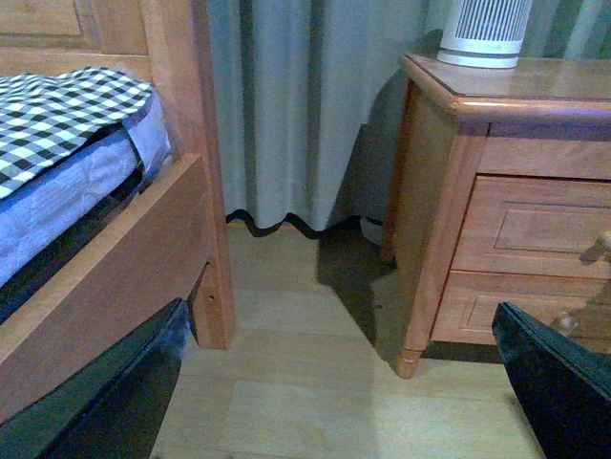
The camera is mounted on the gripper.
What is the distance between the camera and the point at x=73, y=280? 0.269 metres.
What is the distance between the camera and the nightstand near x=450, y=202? 0.472 metres.
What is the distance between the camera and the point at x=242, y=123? 0.929 metres.
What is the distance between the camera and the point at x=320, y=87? 0.841 metres.
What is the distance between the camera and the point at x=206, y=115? 0.499 metres.
